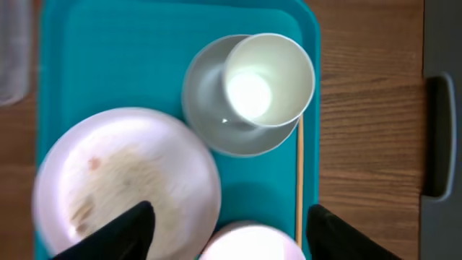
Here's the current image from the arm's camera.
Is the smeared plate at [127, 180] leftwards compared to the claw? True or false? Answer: true
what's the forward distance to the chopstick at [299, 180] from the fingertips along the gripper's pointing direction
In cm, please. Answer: 15.9 cm
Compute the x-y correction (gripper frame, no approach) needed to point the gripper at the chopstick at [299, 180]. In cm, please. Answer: right: 8.2 cm and down: 10.7 cm
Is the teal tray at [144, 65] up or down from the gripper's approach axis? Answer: up
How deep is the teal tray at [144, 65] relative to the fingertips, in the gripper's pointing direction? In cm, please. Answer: 20.1 cm
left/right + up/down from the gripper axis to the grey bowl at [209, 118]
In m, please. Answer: left: 0.025 m and down: 0.033 m
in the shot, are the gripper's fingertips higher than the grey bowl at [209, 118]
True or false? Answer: false
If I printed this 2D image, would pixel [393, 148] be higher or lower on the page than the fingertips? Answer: higher
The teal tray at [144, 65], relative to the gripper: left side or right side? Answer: left
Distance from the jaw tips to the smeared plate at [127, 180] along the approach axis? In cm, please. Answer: 13.5 cm
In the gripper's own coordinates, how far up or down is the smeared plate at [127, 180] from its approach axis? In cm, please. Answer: down: 9.0 cm
